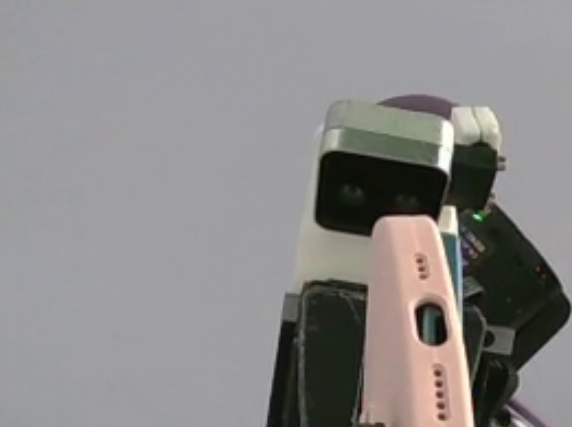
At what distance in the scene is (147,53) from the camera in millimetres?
858

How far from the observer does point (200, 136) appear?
2.811ft

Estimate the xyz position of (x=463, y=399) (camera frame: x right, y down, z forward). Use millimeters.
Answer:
(29, 31, 137)

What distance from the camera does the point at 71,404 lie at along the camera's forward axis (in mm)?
899

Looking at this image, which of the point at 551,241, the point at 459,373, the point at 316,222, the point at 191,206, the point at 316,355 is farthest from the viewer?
the point at 191,206

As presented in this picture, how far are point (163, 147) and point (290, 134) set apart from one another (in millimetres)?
123

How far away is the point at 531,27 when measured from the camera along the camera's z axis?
0.791 meters

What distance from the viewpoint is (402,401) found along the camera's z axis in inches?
5.39

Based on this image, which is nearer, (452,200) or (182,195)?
(452,200)

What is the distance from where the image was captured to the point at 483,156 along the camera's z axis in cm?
28.3

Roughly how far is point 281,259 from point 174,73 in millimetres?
200

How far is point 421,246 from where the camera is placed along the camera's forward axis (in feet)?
0.541

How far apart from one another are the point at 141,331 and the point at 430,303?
0.757 m

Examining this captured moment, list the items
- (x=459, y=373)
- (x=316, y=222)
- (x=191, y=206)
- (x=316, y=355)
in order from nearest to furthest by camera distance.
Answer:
(x=459, y=373) < (x=316, y=355) < (x=316, y=222) < (x=191, y=206)

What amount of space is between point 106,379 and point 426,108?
26.45 inches

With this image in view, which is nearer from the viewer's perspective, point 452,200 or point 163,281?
point 452,200

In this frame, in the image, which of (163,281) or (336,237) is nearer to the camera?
(336,237)

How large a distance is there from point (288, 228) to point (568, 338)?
0.296 m

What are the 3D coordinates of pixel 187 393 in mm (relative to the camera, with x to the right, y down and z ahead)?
(-99, 183, 882)

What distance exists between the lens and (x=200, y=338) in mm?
876

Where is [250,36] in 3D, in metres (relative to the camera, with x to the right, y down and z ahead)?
(-0.029, -0.162, 0.838)

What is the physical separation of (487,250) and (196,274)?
1.786ft

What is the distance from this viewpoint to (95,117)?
873 millimetres
